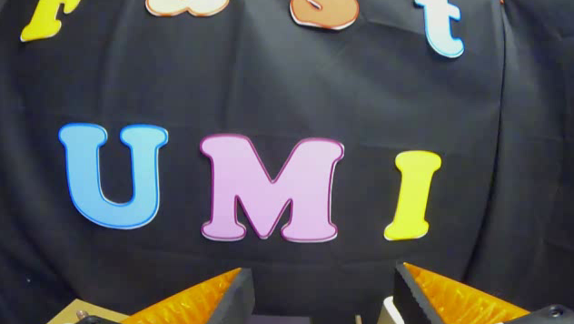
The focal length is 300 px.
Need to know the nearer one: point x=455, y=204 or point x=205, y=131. Looks like point x=205, y=131.
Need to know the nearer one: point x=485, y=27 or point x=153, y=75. Looks like point x=153, y=75.
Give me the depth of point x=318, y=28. About 30.4 inches from the camera.
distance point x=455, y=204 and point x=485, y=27 Best guess: 30.9 inches.
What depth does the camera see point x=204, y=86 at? Maybe 29.5 inches.
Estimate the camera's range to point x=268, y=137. I'd say 30.8 inches.
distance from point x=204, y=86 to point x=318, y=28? I'd say 14.6 inches.
